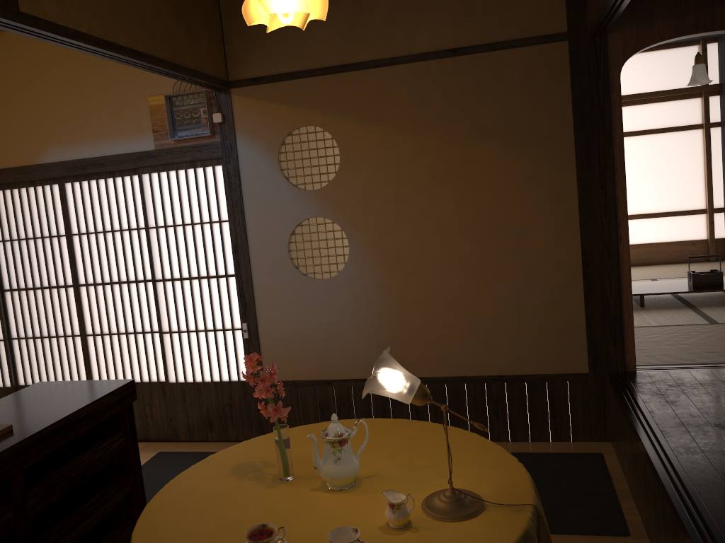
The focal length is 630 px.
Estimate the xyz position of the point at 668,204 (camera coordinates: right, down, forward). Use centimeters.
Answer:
(557, -89, 1141)

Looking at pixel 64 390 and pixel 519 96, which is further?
pixel 519 96

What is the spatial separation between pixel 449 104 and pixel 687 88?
190 inches

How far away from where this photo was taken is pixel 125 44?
3.05 meters

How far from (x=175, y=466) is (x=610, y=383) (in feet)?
9.20

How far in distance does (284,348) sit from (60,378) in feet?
12.7

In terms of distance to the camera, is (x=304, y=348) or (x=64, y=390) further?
(x=304, y=348)

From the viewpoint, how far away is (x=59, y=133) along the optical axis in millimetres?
4488

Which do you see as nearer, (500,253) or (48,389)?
(48,389)

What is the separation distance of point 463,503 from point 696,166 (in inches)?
441

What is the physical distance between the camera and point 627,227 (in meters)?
3.71

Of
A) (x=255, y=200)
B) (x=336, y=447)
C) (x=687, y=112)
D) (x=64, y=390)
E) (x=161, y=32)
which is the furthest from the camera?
(x=687, y=112)

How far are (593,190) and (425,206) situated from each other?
1003 mm

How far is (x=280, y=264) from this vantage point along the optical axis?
167 inches

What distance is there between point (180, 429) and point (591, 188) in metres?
3.28

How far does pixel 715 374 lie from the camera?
3620mm

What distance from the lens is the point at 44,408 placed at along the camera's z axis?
2440 millimetres

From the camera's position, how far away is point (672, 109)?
11.3m

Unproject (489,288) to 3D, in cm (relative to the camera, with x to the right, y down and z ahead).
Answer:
(80, 22, 394)

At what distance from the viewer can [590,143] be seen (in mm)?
3695

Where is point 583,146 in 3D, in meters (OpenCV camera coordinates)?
(1.31, -0.63, 3.71)

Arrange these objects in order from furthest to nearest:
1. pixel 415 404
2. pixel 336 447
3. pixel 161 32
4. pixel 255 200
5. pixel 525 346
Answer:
pixel 255 200 → pixel 525 346 → pixel 161 32 → pixel 336 447 → pixel 415 404

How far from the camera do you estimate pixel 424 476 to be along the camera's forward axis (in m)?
2.16
